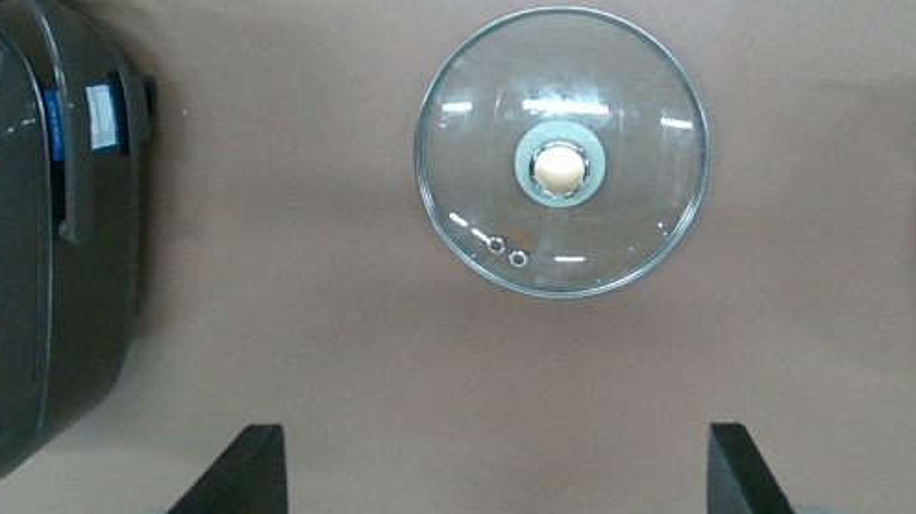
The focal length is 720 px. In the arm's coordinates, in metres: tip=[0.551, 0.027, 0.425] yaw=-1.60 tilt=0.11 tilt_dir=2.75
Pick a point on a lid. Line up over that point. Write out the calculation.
Lid: pixel (561, 152)
Going straight down, the gripper lands at: (550, 155)
Offset right in the image ≈ 0.008 m
Offset up in the image ≈ 0.001 m
Image right, in the arm's axes = (cos(yaw), sin(yaw)) = (cos(-1.60), sin(-1.60)) = (-0.029, -1.000)
Image up, in the arm's axes = (-sin(yaw), cos(yaw)) = (1.000, -0.029)
Move = offset right · image right + offset up · image up = 0.008 · (-0.029, -1.000) + 0.001 · (1.000, -0.029) = (0.001, -0.008) m
New position = tip + move = (0.551, 0.027) + (0.001, -0.008) = (0.552, 0.019) m
Distance to move = √(0.001² + (-0.008)²) = 0.008 m
Lined up before moving (within 0.02 m)? 0.008 < 0.02, so yes
